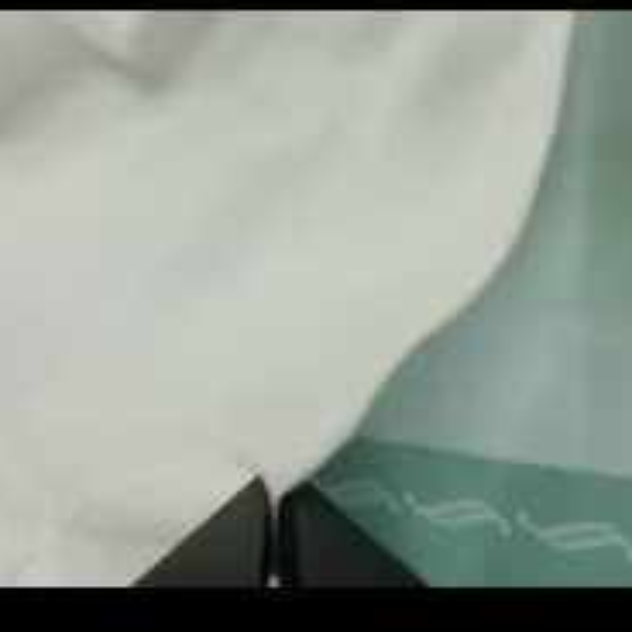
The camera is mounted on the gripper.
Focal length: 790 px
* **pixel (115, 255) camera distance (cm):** 23.8
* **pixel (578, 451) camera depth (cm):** 21.2
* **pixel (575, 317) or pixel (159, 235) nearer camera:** pixel (575, 317)
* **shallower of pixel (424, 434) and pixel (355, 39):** pixel (355, 39)
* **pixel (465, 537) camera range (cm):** 23.8
